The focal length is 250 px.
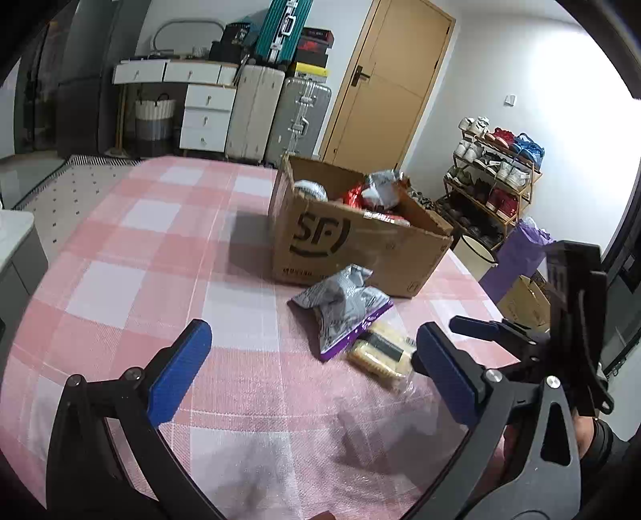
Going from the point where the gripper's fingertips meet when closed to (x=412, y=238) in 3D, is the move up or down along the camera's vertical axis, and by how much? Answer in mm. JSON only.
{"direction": "up", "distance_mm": 48}

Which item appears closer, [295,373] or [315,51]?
[295,373]

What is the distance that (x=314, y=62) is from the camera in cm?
146.8

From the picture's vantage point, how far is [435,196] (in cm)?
224.3

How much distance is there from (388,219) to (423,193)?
98.99 inches

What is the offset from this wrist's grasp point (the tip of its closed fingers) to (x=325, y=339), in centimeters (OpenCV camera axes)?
(1.0, 4.2, 7.4)

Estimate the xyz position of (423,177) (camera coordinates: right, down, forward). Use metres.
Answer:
(1.194, -0.810, 2.421)

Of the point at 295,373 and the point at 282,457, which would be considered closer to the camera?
the point at 282,457

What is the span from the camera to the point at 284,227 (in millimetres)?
223

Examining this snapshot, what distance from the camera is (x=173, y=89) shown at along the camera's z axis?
4.444 ft

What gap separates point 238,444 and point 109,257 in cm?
23.3

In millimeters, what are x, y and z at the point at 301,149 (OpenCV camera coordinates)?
(-95, -770, 1757)

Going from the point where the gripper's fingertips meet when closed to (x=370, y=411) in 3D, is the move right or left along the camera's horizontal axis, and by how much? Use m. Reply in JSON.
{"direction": "right", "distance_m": 0.048}

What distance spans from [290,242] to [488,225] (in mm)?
1799

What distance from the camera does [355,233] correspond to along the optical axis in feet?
0.755

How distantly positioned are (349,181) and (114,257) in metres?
0.332

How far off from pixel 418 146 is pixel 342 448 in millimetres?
2964

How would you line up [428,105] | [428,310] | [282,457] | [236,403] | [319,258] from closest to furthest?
[282,457] < [236,403] < [319,258] < [428,310] < [428,105]

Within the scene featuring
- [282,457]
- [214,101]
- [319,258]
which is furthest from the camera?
[214,101]

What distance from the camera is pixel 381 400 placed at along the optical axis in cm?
18.4

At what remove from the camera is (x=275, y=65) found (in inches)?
54.09

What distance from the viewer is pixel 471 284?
1.346ft

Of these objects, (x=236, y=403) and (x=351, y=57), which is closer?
(x=236, y=403)

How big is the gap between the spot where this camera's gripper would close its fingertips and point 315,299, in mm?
95

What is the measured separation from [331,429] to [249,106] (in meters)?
1.804

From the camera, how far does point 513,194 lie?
117.1cm

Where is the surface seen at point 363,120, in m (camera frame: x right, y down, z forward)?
(0.500, -1.337, 2.234)
